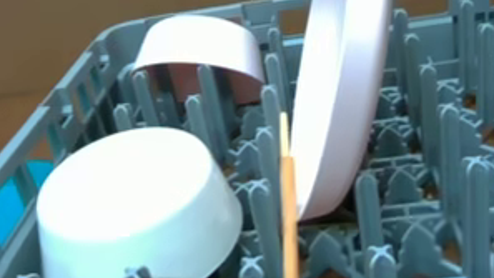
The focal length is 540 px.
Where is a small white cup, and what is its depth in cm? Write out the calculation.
Pixel: (137, 207)
Endpoints: (39, 220), (240, 209)
Size in pixels = √((240 - 39)² + (220 - 209)²) = 201 px
Real size ≈ 10.8 cm
Depth = focal length · real size / size in pixels = 540 · 10.8 / 201 = 29.0 cm
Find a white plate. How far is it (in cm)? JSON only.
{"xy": [346, 34], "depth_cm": 22.6}
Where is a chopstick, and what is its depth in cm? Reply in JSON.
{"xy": [291, 272], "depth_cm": 25.9}
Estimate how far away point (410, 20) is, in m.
0.499
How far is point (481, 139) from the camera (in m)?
0.425
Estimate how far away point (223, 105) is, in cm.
45.0
